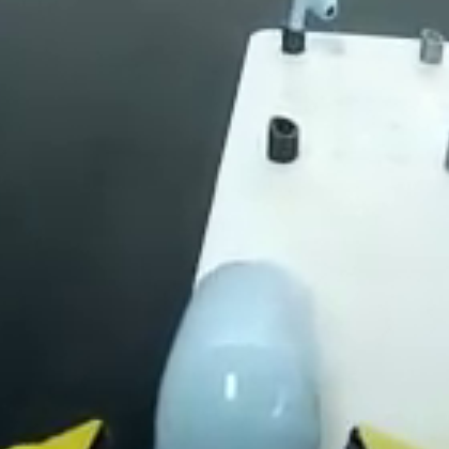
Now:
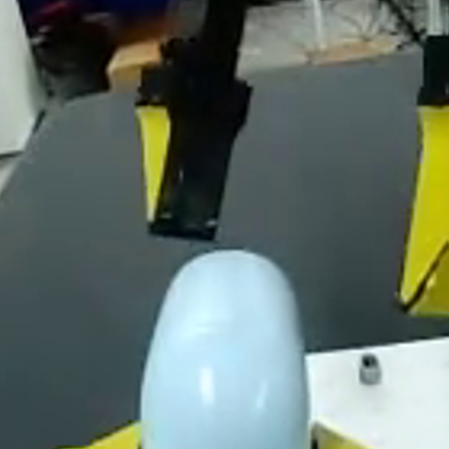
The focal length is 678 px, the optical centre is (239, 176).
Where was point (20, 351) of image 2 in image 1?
[41, 23]
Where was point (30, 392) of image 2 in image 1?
[46, 51]
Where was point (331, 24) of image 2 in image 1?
out of view
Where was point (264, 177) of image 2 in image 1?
out of view
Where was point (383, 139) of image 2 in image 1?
out of view
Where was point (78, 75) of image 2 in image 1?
out of view
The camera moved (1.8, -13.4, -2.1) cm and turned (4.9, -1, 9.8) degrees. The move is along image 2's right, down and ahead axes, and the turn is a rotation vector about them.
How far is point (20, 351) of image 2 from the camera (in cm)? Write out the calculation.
Same point in image 1: (41, 23)
Lens distortion: too large to triangulate
Depth ≈ 37.0 cm
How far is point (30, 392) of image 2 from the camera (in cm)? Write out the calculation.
Same point in image 1: (46, 51)
Lens distortion: too large to triangulate
Depth ≈ 34.1 cm
